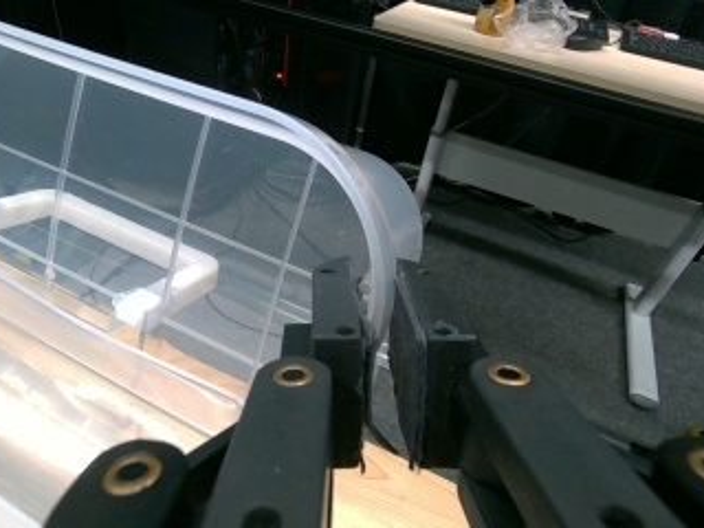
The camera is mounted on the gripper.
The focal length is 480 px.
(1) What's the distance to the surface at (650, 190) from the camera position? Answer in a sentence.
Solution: Measured from the camera, the surface at (650, 190) is 132 cm away.
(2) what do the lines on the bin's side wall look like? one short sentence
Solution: They cross to form a grid of large rectangles.
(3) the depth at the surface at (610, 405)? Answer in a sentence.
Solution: The surface at (610, 405) sits 123 cm from the camera.
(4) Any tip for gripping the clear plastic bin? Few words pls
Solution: Pinch the rim gently, lift level
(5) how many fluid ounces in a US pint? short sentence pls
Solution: A US pint is 16 US fluid ounces.
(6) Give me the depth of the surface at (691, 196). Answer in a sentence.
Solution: Measured from the camera, the surface at (691, 196) is 140 cm away.
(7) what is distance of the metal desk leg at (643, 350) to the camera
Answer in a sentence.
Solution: Along the camera's viewing axis, the metal desk leg at (643, 350) is 135 cm out.
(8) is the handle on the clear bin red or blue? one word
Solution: White
